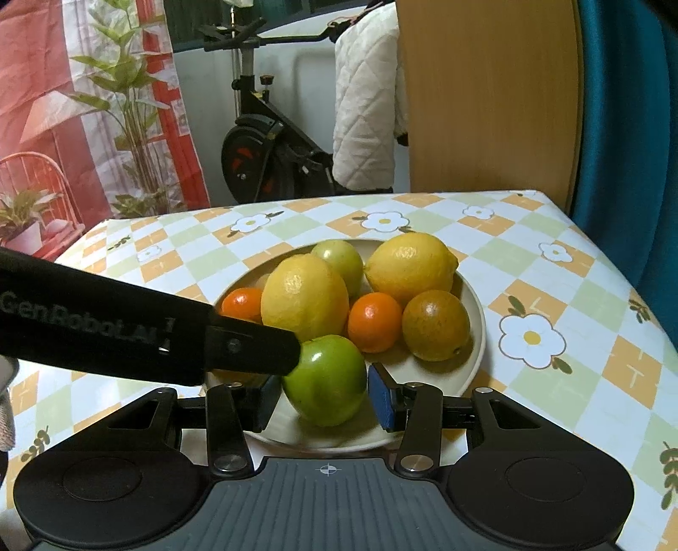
How much farther from the camera is point <244, 164> than point <559, 237>? Tell me briefly.
Roughly 95.6 centimetres.
What is the Euclidean distance between point <385, 124> and point <141, 82>? Tell me briefly.
About 83.3 centimetres.
More than 8 centimetres between the camera and point <468, 340>?
yes
Pick the nearer of point <141, 82> and point <566, 378>. Answer in a sentence.
Point <566, 378> is closest.
